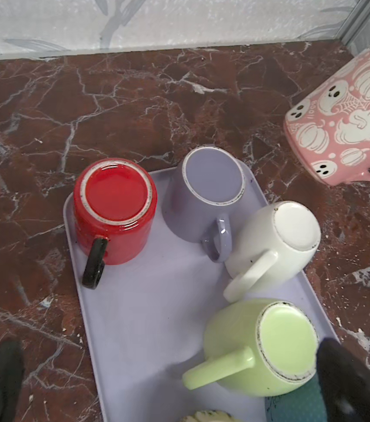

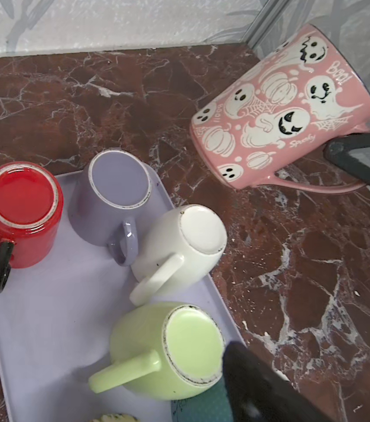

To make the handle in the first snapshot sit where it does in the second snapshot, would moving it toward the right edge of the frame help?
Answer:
No
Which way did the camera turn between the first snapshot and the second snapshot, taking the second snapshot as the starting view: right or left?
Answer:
Left
